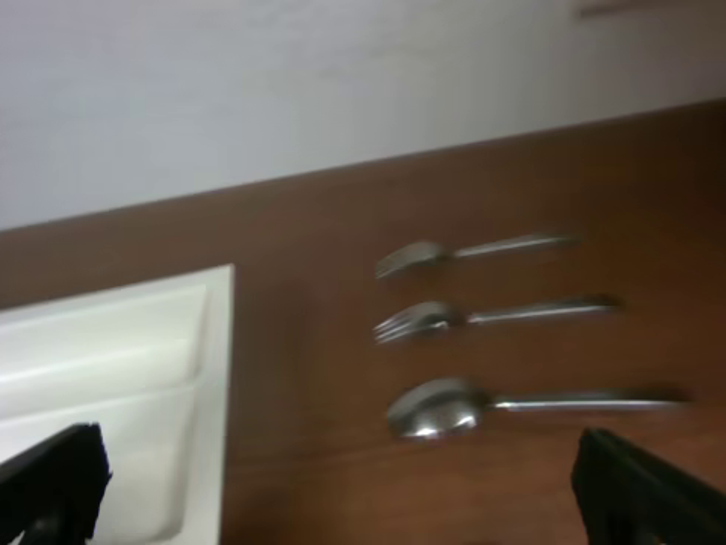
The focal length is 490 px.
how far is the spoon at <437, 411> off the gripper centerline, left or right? 6.7 cm right.
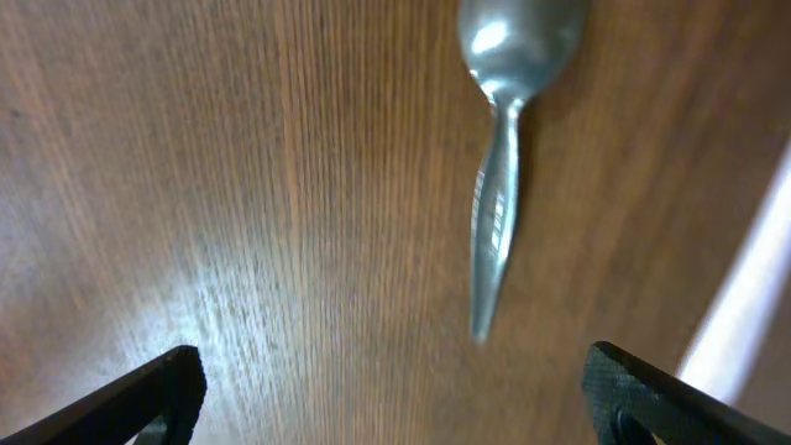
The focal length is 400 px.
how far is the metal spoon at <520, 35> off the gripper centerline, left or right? 3.2 cm right.
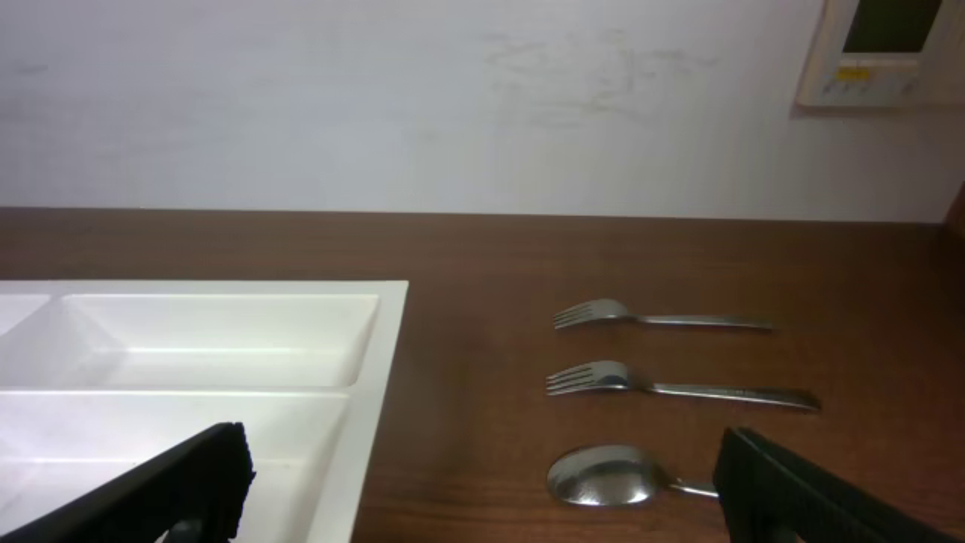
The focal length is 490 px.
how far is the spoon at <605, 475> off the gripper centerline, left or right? 7.4 cm right.
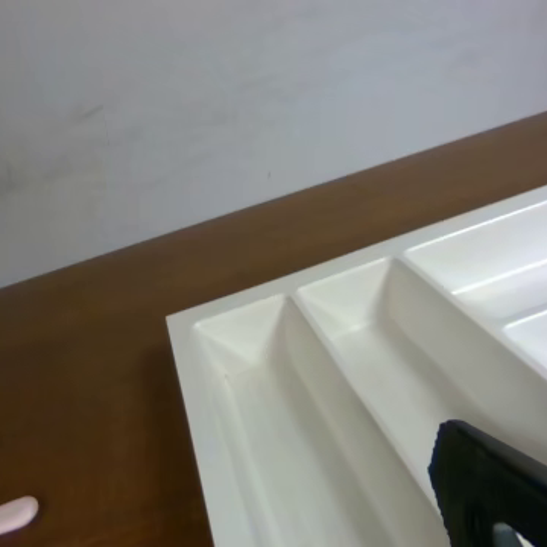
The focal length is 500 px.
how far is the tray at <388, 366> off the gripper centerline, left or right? 12.8 cm right.
